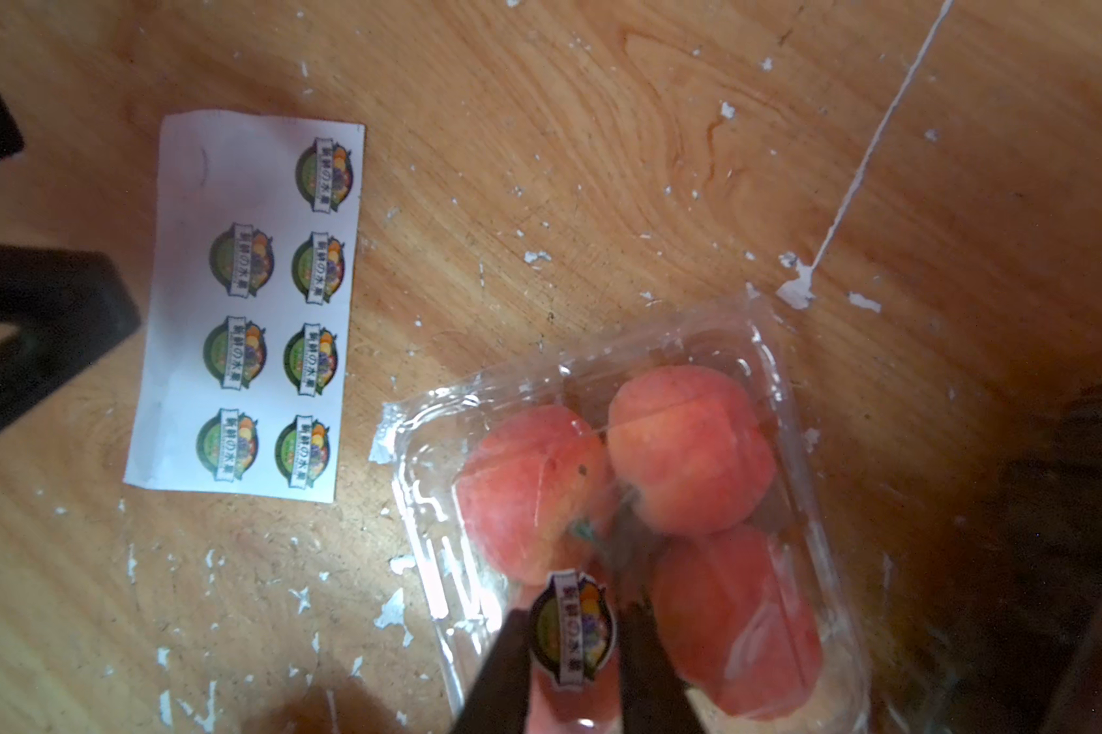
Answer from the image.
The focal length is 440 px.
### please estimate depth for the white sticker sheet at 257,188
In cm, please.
The range from the camera to the white sticker sheet at 257,188 is 15.1 cm.

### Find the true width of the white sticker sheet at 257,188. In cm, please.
The breadth of the white sticker sheet at 257,188 is about 7.2 cm.

